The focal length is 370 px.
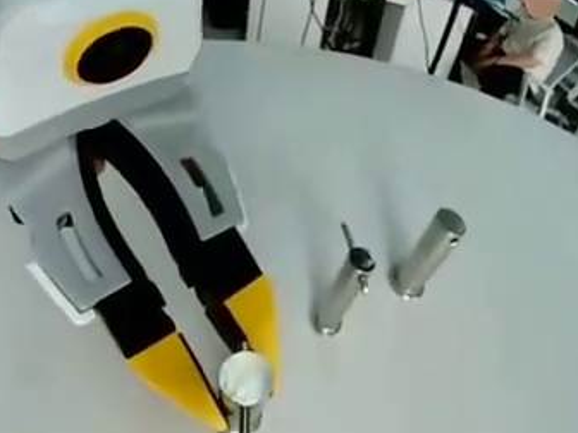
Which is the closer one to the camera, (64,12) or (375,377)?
(64,12)

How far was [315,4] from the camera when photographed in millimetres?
1705

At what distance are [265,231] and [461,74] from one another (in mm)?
2400

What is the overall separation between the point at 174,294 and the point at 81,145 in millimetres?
111

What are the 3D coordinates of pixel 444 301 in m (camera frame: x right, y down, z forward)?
(0.109, 0.053, 0.231)

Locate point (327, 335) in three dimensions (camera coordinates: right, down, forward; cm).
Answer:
(2.3, 6.6, 19.8)

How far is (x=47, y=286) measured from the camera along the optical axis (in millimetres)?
100

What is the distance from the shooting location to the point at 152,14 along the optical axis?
83 millimetres

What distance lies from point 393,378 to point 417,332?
3.7 centimetres

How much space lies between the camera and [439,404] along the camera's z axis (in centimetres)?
18.0

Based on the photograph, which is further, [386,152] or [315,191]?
[386,152]

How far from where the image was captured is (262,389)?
11.1cm

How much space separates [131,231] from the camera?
0.224 metres

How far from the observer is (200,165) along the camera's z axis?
0.140 meters

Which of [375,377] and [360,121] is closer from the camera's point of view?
[375,377]

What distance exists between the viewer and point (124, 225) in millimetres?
225

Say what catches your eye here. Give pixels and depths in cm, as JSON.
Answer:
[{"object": "upright metal pin", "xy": [243, 375], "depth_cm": 11.2}]

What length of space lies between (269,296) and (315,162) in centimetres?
18.3
